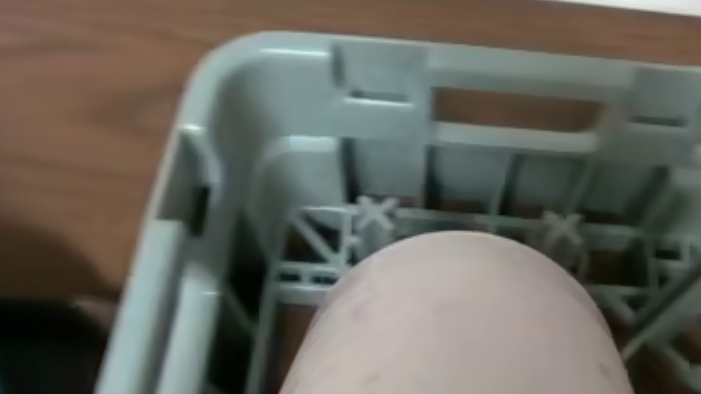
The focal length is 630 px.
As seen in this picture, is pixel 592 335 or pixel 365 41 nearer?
pixel 592 335

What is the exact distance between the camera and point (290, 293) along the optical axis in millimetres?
250

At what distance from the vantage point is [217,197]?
200 millimetres

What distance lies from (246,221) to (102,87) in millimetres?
151

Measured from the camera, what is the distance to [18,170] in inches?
12.21

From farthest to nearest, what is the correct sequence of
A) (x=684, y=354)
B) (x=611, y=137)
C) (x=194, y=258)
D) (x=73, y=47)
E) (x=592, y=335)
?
1. (x=73, y=47)
2. (x=684, y=354)
3. (x=611, y=137)
4. (x=194, y=258)
5. (x=592, y=335)

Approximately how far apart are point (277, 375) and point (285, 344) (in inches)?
0.50

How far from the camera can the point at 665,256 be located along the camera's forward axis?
0.823ft

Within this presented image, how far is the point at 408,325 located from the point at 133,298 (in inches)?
3.65

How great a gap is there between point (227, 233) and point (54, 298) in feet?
0.355

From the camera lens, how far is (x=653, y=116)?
201mm

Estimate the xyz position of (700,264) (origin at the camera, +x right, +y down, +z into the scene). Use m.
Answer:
(0.109, 0.021, 0.180)

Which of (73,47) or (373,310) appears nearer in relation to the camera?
(373,310)

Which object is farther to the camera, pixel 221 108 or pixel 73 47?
pixel 73 47

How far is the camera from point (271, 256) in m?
0.253

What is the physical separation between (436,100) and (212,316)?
0.375 ft

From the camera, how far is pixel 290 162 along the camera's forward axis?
0.791 ft

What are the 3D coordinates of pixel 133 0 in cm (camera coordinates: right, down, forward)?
(-11.6, -10.5, 36.8)

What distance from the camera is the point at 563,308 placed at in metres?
0.098

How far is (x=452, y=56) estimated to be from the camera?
0.196 metres

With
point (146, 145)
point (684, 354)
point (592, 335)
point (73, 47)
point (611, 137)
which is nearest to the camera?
point (592, 335)

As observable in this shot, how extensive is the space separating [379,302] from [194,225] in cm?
10.3

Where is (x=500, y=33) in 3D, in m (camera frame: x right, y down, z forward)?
(0.084, -0.090, 0.345)
